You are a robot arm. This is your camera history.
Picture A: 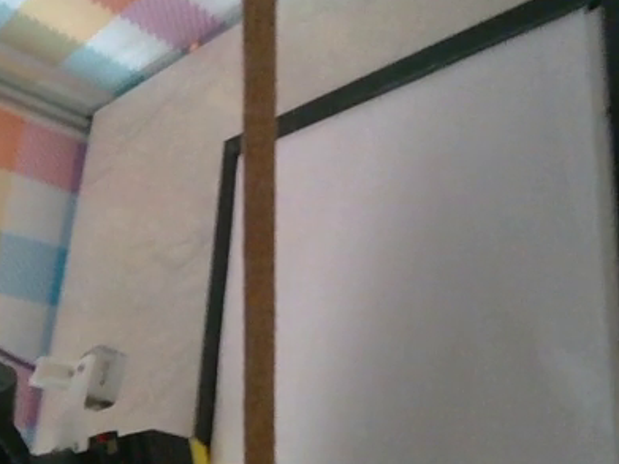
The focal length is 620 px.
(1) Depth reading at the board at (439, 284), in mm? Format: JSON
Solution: {"value_mm": 407}
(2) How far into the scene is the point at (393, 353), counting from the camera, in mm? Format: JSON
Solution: {"value_mm": 416}
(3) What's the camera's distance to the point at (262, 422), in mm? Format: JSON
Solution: {"value_mm": 60}
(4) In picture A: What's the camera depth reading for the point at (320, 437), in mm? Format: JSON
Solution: {"value_mm": 437}
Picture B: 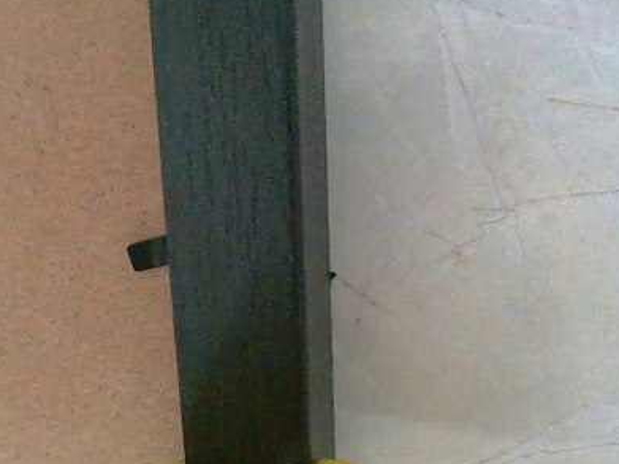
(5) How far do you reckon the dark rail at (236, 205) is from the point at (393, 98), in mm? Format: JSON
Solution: {"value_mm": 33}
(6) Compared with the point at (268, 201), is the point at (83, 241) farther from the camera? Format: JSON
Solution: {"value": true}
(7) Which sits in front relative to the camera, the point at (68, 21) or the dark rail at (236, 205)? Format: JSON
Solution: {"value": "dark rail at (236, 205)"}
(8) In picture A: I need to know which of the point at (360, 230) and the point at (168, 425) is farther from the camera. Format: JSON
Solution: {"value": "point at (168, 425)"}
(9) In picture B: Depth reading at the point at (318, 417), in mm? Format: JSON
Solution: {"value_mm": 91}
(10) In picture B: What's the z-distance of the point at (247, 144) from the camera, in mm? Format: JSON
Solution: {"value_mm": 80}
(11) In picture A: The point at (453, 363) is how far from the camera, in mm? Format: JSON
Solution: {"value_mm": 385}
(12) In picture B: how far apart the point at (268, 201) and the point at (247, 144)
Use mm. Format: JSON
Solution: {"value_mm": 8}
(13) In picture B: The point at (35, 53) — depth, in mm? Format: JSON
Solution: {"value_mm": 107}
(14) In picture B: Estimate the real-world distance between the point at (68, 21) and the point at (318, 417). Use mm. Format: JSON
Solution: {"value_mm": 78}
